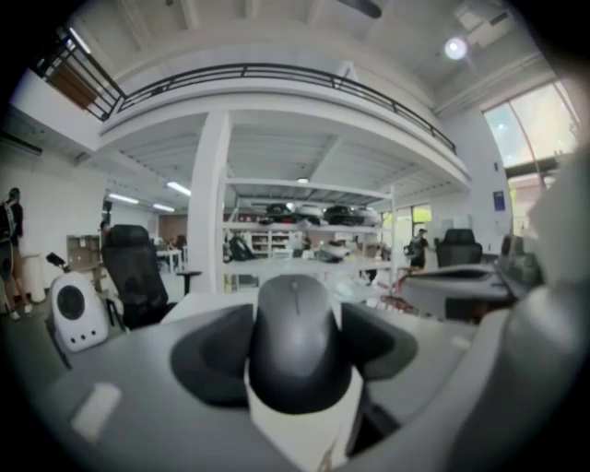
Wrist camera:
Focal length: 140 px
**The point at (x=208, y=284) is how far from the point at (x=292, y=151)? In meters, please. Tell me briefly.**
The distance is about 2.35m.

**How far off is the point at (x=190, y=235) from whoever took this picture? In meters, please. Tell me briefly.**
Roughly 1.02m.

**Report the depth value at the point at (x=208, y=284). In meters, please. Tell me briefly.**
It's 1.04m away.

